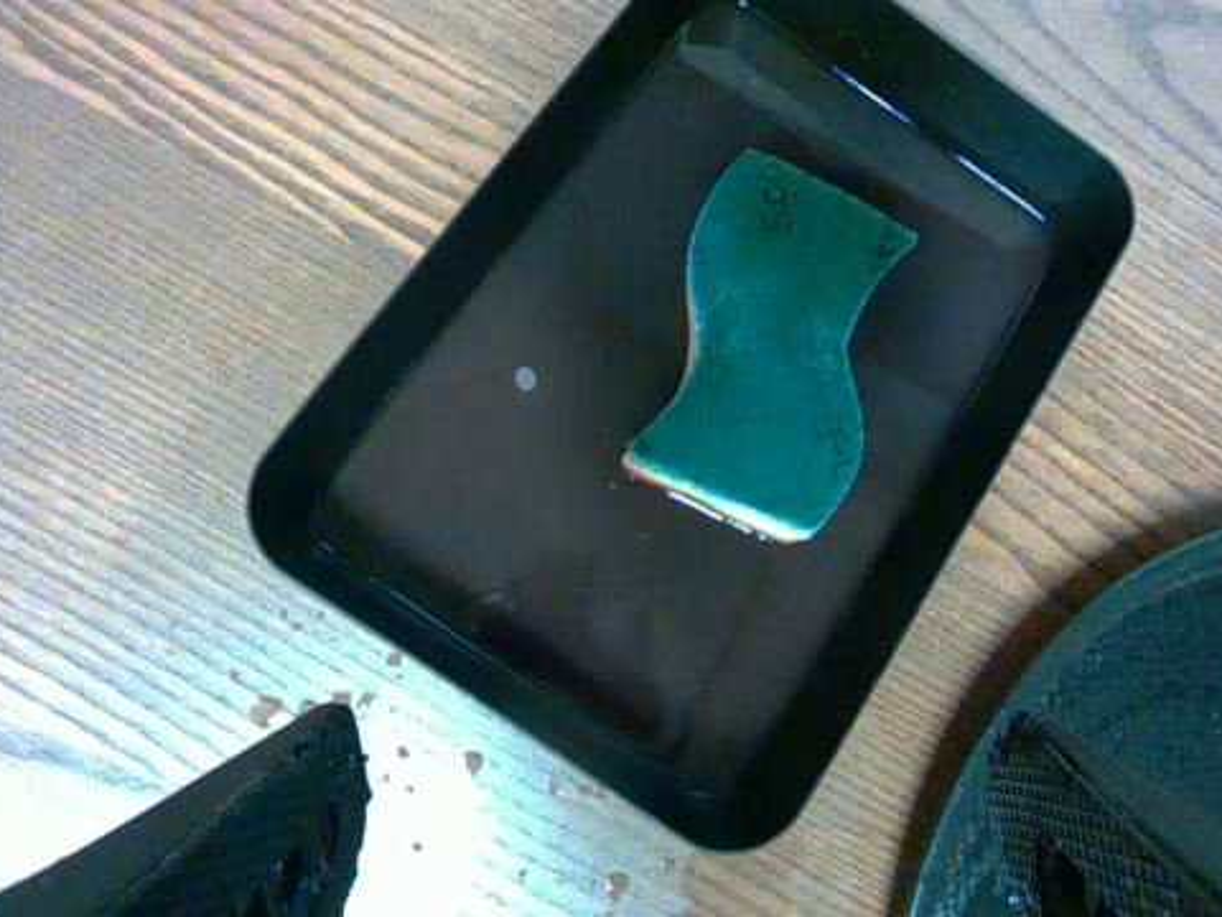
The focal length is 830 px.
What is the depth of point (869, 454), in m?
0.301
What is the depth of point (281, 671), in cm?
26.4
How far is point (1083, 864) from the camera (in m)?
0.080
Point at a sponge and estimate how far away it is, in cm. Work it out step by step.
Location: (770, 345)
Opposite edges: (723, 521), (827, 182)
Size in the image = √((827 − 723)² + (521 − 182)²) = 355 px
Actual size ≈ 12.0 cm
Distance = focal length × actual size ÷ size in the image = 830 × 12.0 ÷ 355 = 28.1 cm
